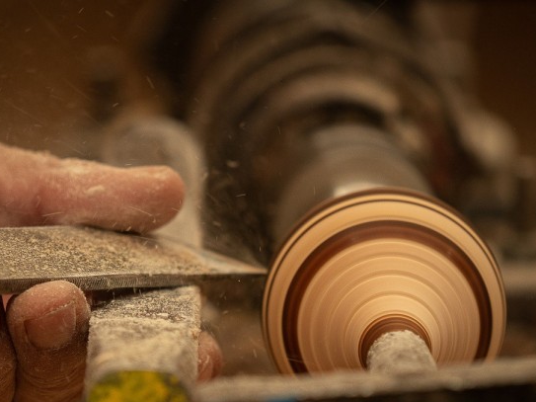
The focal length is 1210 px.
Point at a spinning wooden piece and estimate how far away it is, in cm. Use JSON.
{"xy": [381, 284], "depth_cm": 33.5}
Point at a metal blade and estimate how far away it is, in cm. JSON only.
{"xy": [25, 262], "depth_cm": 30.9}
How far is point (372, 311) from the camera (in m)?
0.329
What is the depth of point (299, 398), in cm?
24.9
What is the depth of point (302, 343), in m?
0.345
